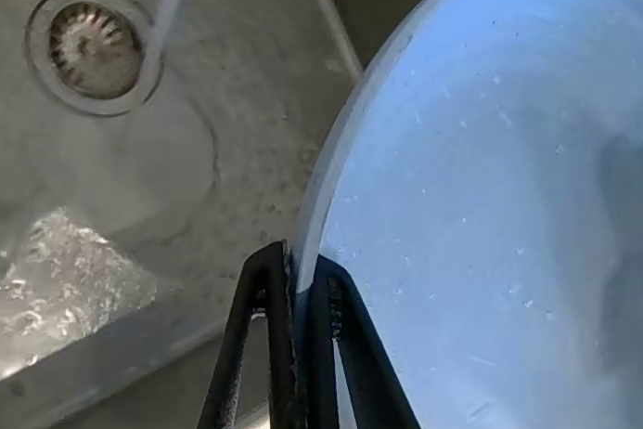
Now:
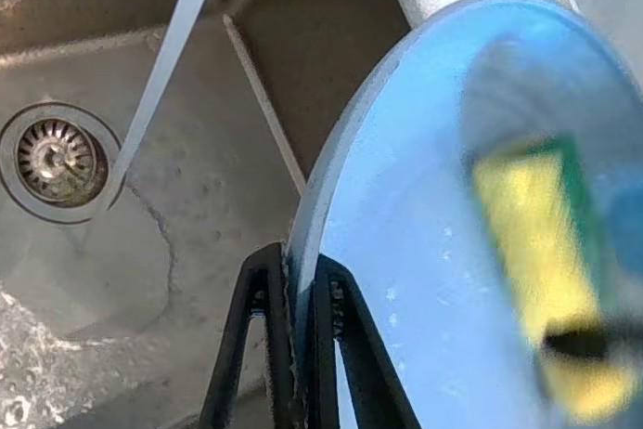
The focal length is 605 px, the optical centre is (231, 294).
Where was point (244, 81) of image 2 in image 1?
out of view
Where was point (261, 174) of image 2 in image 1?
[309, 55]
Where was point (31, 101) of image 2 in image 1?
out of view
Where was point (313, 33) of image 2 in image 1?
out of view
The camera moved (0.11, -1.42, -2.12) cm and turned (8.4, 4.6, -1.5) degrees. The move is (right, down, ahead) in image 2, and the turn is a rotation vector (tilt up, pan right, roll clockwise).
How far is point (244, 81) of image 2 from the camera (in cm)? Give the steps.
Same point in image 1: out of view, so can't triangulate
Depth by eye ≈ 62.6 cm
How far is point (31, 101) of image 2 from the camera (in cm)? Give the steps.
Same point in image 1: out of view, so can't triangulate
Depth by eye ≈ 53.2 cm
